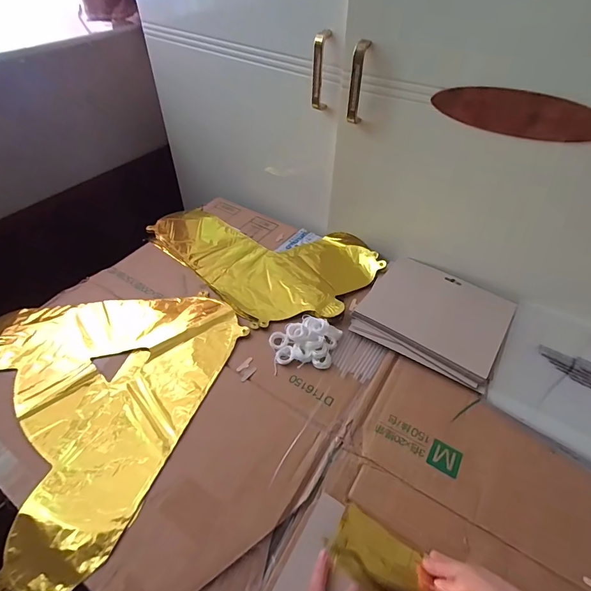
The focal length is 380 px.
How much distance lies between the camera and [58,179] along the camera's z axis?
37.02 inches

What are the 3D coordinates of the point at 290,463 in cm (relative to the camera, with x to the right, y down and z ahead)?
(-0.6, 18.8, 42.6)

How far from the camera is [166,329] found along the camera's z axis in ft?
1.800

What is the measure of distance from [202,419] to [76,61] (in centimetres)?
90.6

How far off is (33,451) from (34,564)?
0.112 metres

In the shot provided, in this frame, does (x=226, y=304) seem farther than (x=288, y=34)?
No

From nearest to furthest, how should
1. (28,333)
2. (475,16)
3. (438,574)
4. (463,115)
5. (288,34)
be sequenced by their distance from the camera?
1. (438,574)
2. (463,115)
3. (28,333)
4. (475,16)
5. (288,34)

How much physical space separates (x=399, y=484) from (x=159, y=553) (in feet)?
0.832

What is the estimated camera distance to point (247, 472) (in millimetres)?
421

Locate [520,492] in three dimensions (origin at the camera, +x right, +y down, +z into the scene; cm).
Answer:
(24.4, 21.4, 41.6)

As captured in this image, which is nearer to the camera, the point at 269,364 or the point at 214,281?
the point at 269,364

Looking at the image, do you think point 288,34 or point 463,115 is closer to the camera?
point 463,115

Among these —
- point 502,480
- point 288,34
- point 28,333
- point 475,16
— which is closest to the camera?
point 502,480

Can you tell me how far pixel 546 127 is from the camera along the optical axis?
43.6 centimetres

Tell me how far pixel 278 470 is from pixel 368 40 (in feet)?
1.755

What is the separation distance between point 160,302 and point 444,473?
44.8 centimetres

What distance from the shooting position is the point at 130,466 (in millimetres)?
415

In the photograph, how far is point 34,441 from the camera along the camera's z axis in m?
0.429

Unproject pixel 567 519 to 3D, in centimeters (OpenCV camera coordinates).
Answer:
(28.2, 23.3, 39.9)

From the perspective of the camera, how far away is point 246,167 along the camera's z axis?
3.331 ft

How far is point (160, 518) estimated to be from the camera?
389 mm

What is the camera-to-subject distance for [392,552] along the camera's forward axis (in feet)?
1.099

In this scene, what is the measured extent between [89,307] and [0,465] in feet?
0.759
